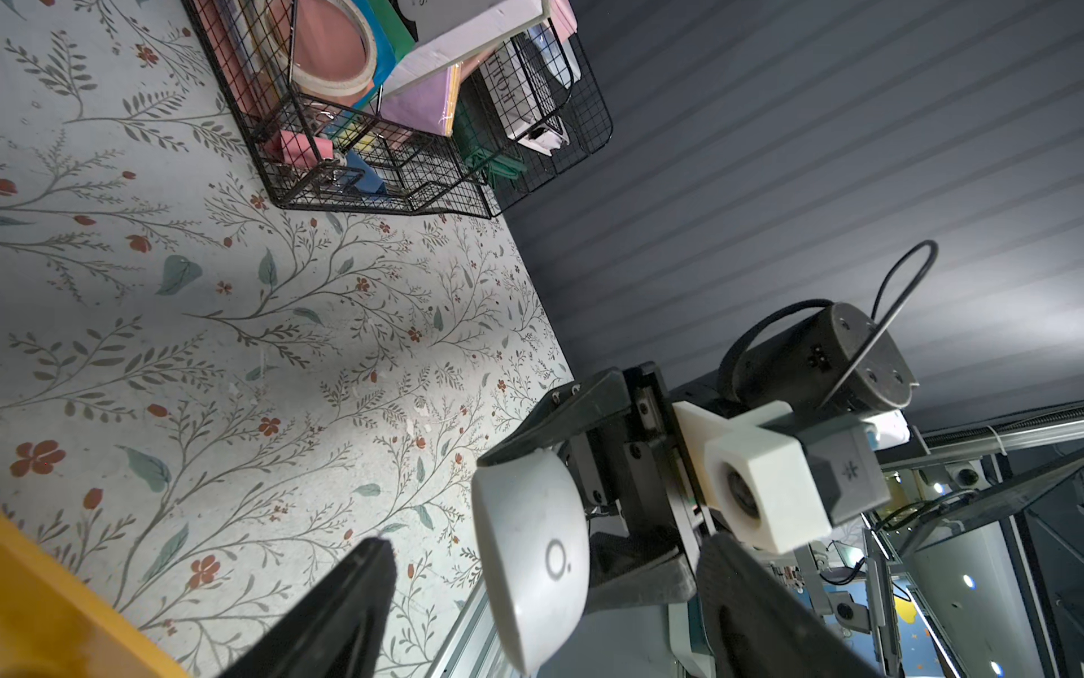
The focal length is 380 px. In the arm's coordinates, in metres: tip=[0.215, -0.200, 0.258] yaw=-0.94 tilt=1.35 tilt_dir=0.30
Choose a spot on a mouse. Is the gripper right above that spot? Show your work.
Mouse: pixel (530, 557)
Spot straight below the gripper: (164, 627)
Error right in the image ~ 0.017 m
Error up in the image ~ 0.005 m
Image right, in the arm's axes = (cos(yaw), sin(yaw)) = (cos(-0.94), sin(-0.94)) = (0.590, -0.808)
Image up, in the arm's axes = (-sin(yaw), cos(yaw)) = (0.808, 0.590)
Move = error right * image right + error up * image up = 0.017 * (0.590, -0.808) + 0.005 * (0.808, 0.590) = (0.014, -0.011) m
New position = tip + move = (0.215, -0.200) + (0.014, -0.011) = (0.229, -0.211) m
Distance to move = sqrt(0.014**2 + (-0.011)**2) = 0.018 m
Lined up (within 0.02 m)? 0.018 < 0.02, so yes
